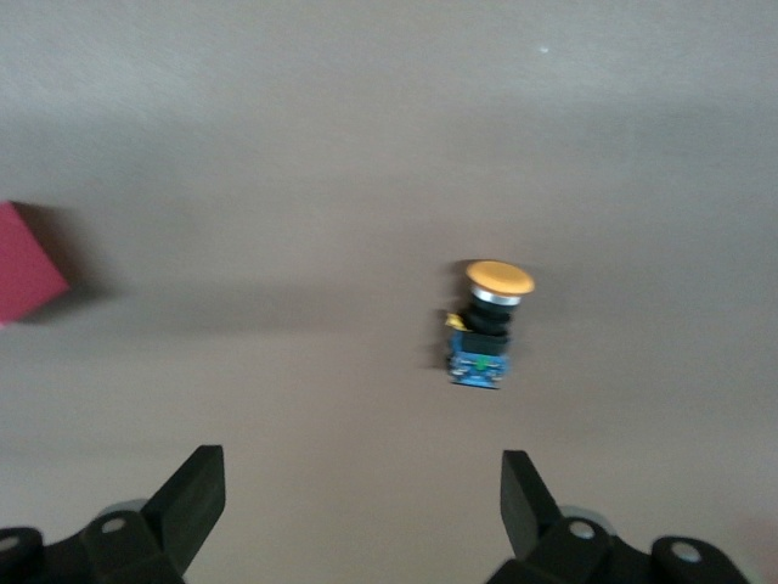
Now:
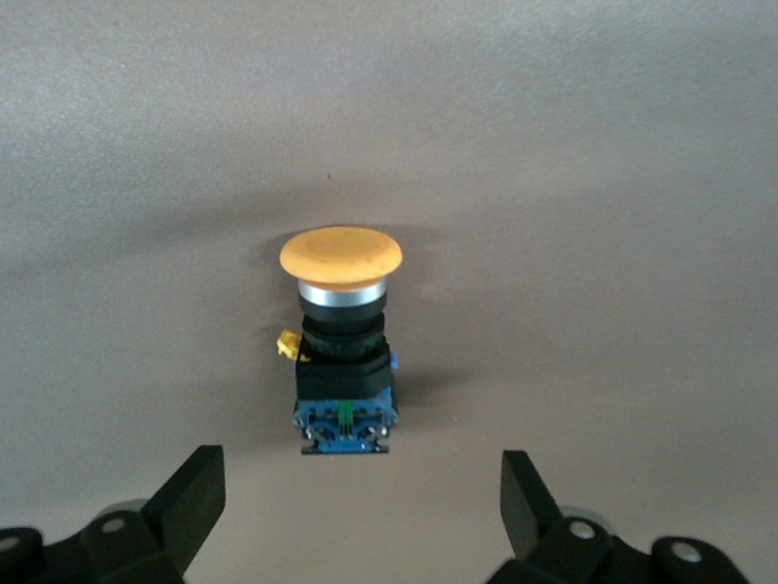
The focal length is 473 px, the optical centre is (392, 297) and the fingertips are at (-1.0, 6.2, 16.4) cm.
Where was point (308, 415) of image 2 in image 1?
[458, 360]
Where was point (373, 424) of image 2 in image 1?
[493, 371]
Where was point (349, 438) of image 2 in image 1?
[479, 377]
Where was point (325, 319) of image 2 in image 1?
[483, 307]
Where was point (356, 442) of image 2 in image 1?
[482, 380]
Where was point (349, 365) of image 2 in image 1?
[489, 336]
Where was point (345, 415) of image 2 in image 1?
[480, 363]
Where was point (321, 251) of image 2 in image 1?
[492, 273]
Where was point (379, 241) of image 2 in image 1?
[523, 276]
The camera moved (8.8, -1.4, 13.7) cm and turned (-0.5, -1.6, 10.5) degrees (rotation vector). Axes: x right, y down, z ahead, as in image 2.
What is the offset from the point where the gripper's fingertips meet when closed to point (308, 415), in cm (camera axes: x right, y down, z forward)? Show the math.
Match in image 1: (458, 360)
Lens distortion: small
Without the rotation = (458, 360) rotated by (0.5, 1.6, -10.5) degrees = (481, 342)
Parallax in x = 481 - 308 = 173 px
Pixels from centre = 481 - 392 = 89 px
Depth = (focal length × move right - pixels from centre × move ahead) / parallax = (473 × 8.8 - 89 × 13.7) / 173 = (4162.4 - 1219.3) / 173 = 2943.1 / 173 = 17.0 cm
Right of the camera = (x - centre x) × depth / focal length = (308 - 392) × 17.0 / 473 = -3.0 cm
Down from the camera = (y - centre y) × depth / focal length = (415 - 297) × 17.0 / 473 = 4.2 cm
Offset = (right, down, depth) - fingertips = (-3.0, 4.2, 17.0) - (-1.0, 6.2, 16.4) = (-2.0, -2.0, 0.6) cm
Between the fingers? no
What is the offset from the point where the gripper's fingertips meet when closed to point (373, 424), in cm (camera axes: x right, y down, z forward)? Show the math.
Match in image 1: (493, 371)
Lens distortion: small
Without the rotation = (493, 371) rotated by (0.5, 1.6, -10.5) degrees = (518, 346)
Parallax in x = 518 - 373 = 145 px
Pixels from centre = 518 - 392 = 126 px
Depth = (focal length × move right - pixels from centre × move ahead) / parallax = (473 × 8.8 - 126 × 13.7) / 145 = (4162.4 - 1726.2) / 145 = 2436.2 / 145 = 16.8 cm
Right of the camera = (x - centre x) × depth / focal length = (373 - 392) × 16.8 / 473 = -0.7 cm
Down from the camera = (y - centre y) × depth / focal length = (424 - 297) × 16.8 / 473 = 4.5 cm
Offset = (right, down, depth) - fingertips = (-0.7, 4.5, 16.8) - (-1.0, 6.2, 16.4) = (0.3, -1.7, 0.4) cm
Between the fingers? maybe
